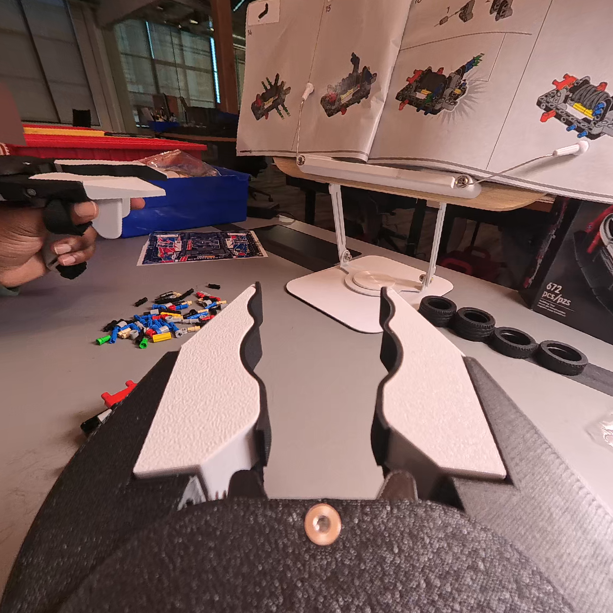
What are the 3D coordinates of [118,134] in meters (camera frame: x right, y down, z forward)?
(-0.571, -0.525, 0.974)

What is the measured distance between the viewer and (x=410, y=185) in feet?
1.009

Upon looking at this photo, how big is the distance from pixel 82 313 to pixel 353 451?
33.6 centimetres

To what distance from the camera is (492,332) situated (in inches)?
12.87

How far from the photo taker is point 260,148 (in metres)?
0.437

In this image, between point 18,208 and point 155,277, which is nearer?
point 18,208

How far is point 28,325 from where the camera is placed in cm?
33.5

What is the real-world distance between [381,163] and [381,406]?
31.0cm

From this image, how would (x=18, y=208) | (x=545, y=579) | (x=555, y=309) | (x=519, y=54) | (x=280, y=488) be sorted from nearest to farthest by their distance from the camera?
(x=545, y=579) < (x=280, y=488) < (x=519, y=54) < (x=18, y=208) < (x=555, y=309)

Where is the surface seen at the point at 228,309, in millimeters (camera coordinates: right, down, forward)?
(-29, 1, 114)

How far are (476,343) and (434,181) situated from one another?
0.596 ft

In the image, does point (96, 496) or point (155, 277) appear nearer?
point (96, 496)

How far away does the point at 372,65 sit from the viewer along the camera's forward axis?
1.043ft

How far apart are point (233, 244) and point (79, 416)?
0.411 metres

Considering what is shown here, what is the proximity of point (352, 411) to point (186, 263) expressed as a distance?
37.9cm

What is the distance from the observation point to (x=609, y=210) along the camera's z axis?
0.310 metres

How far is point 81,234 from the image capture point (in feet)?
0.982

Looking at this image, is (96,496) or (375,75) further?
(375,75)

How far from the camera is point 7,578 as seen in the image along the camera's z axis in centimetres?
14.2

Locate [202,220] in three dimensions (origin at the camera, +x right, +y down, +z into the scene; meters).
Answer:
(-0.221, -0.185, 0.668)

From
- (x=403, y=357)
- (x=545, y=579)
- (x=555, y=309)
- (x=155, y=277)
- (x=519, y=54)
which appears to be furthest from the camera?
(x=155, y=277)

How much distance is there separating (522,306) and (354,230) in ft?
6.203

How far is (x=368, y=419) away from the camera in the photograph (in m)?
0.234
